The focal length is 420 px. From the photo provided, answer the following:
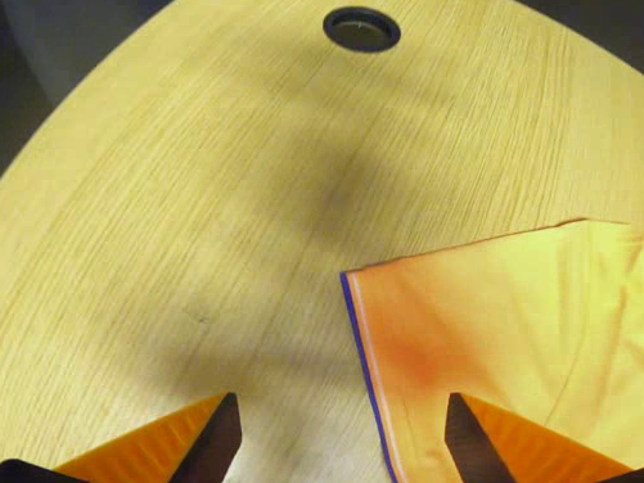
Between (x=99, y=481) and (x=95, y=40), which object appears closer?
(x=99, y=481)

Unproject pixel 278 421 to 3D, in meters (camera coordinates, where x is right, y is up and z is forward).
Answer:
(-0.022, -0.097, 0.178)

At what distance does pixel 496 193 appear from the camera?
0.742 feet

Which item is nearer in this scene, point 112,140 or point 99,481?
point 99,481

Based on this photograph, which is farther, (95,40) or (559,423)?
(95,40)

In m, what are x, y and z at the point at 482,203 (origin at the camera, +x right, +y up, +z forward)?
(0.092, 0.025, 0.223)

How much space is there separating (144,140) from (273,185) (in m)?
0.082

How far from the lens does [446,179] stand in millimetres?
226

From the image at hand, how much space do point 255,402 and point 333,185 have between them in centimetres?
13.2

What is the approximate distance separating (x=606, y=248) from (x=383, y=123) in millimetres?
170

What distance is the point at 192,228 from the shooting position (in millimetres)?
202

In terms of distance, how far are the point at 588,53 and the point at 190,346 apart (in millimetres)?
404

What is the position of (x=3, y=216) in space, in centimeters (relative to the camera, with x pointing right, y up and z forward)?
(-19.0, 1.5, 19.0)

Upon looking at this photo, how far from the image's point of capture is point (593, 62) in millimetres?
275

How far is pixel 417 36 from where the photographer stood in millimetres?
260

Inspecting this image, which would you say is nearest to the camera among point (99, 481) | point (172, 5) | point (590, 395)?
point (99, 481)

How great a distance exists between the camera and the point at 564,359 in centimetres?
19.5

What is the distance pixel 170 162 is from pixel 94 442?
0.175 meters

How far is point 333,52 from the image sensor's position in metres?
0.247

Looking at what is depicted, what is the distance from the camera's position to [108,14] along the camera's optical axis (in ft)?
1.132

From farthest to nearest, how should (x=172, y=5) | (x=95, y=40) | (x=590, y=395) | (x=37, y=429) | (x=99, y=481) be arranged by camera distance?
(x=95, y=40)
(x=172, y=5)
(x=590, y=395)
(x=37, y=429)
(x=99, y=481)

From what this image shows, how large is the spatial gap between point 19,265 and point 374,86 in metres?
0.245

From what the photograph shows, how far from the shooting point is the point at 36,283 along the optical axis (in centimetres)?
18.3
